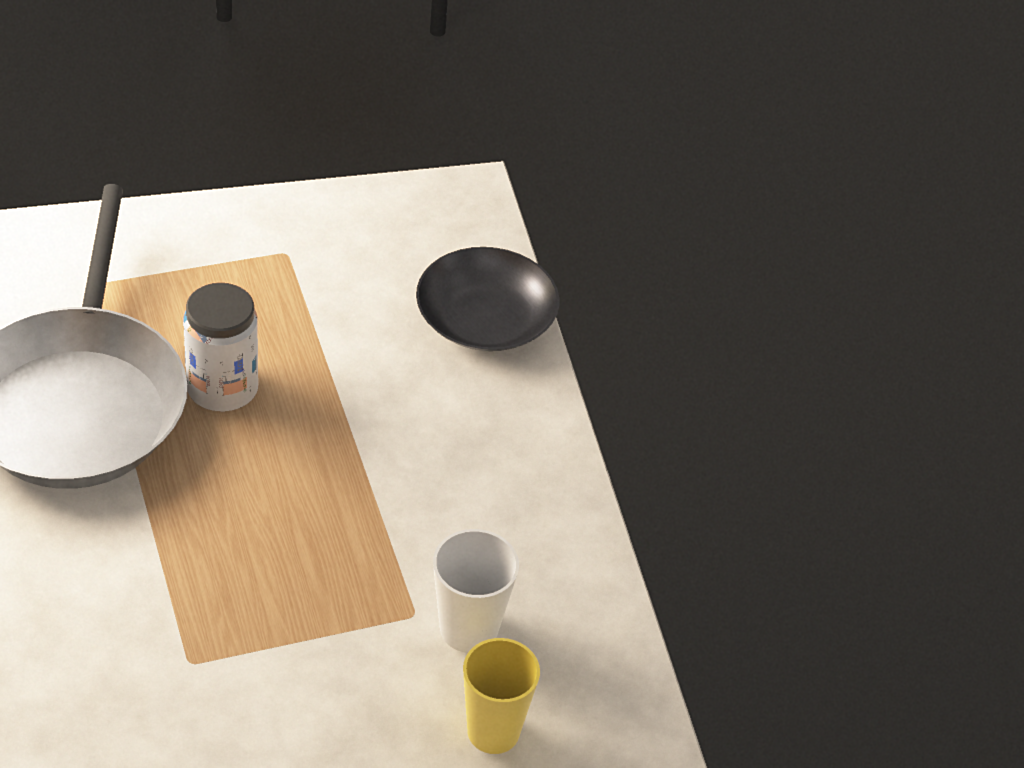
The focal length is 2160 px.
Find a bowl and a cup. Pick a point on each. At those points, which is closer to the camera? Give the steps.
Bowl: pixel (487, 298), depth ≈ 243.5 cm
Cup: pixel (473, 574), depth ≈ 211.6 cm
Comparison: 211.6 < 243.5
Closer to the camera: cup
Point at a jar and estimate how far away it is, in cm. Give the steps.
Position in the image: (221, 347)
Edges: (221, 283), (221, 410)
Size in the image = 410 − 283 = 127 px
Physical size ≈ 13.9 cm
Depth = focal length × physical size ÷ size in the image = 2160 × 13.9 ÷ 127 = 236.4 cm
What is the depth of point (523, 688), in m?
2.021
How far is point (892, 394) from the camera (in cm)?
334.7
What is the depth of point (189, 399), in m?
2.303
